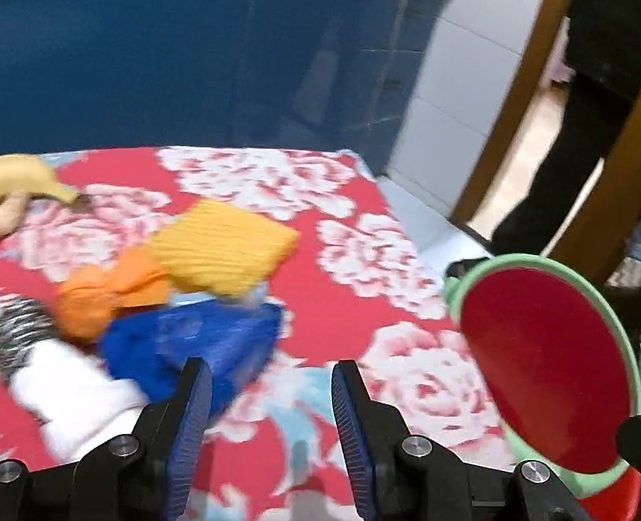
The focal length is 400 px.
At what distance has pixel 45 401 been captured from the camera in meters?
0.125

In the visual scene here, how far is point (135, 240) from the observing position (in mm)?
259

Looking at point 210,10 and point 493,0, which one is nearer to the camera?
point 210,10

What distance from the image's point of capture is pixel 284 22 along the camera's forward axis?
0.657m

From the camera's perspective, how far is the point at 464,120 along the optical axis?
46.80 inches

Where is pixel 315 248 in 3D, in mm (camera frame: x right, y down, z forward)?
(-4, -9, 297)

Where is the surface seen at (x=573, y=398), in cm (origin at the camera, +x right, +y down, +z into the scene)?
(30.6, 15.9, 38.7)

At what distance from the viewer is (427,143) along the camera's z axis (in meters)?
1.315

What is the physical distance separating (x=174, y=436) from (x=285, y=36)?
76.4 centimetres

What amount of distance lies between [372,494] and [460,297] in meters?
0.281

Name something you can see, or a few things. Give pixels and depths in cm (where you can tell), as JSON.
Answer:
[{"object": "red floral tablecloth", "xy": [382, 225], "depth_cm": 33.8}, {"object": "person", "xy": [608, 36]}, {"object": "blue bag", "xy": [199, 348]}, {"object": "yellow sponge", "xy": [225, 244], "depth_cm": 24.1}, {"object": "orange bag", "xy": [102, 299], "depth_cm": 19.4}]

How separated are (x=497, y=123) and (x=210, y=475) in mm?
1236

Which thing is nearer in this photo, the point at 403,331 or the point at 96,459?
the point at 96,459

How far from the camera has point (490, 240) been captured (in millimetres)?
1302

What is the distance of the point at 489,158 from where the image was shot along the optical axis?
3.885 ft

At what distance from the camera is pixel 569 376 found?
0.397 metres

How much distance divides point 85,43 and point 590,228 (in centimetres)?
82.3

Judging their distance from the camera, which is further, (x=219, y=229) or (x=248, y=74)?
(x=248, y=74)
